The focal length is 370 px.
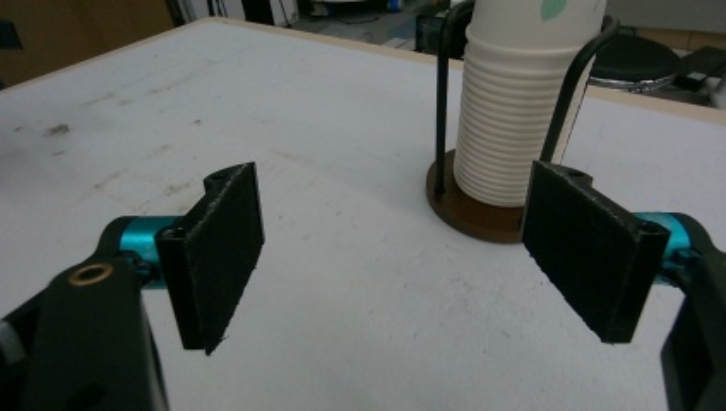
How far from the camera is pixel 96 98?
46.6 centimetres

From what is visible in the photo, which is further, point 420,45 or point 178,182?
point 420,45

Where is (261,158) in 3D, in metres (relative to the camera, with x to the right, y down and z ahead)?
(-0.094, -0.043, 0.345)

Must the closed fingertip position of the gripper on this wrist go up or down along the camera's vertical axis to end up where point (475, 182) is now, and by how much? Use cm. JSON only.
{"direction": "up", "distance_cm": 2.2}

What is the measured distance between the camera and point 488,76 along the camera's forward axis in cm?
20.9

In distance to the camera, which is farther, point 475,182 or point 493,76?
point 475,182

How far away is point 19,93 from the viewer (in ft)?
1.615

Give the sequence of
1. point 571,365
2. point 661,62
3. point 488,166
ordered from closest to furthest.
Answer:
1. point 571,365
2. point 488,166
3. point 661,62

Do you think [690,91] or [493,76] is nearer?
[493,76]

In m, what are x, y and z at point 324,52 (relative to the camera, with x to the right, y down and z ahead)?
(-0.054, -0.218, 0.531)

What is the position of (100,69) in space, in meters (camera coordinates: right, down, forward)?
(-0.384, -0.198, 0.540)

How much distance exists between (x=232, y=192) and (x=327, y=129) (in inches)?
11.70

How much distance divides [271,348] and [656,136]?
36.5 cm

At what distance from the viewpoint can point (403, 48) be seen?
6.031 feet

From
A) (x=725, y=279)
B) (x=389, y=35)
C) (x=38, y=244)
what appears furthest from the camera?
(x=389, y=35)

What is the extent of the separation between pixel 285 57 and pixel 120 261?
20.14 inches

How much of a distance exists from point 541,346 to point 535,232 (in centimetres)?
12.7

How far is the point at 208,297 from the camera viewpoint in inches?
2.98

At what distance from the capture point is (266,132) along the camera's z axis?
378 millimetres

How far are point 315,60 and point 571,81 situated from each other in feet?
1.289

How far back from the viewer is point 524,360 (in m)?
0.194

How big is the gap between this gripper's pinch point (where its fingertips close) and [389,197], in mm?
182

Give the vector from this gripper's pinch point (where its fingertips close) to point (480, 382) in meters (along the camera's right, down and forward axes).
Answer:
(0.051, 0.083, 0.075)

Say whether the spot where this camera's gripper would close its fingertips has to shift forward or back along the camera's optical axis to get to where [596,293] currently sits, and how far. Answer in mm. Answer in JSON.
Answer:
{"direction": "back", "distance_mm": 33}

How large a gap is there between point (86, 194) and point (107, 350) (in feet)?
1.124

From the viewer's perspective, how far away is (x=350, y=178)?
1.028 feet

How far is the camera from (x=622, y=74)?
2.962 feet
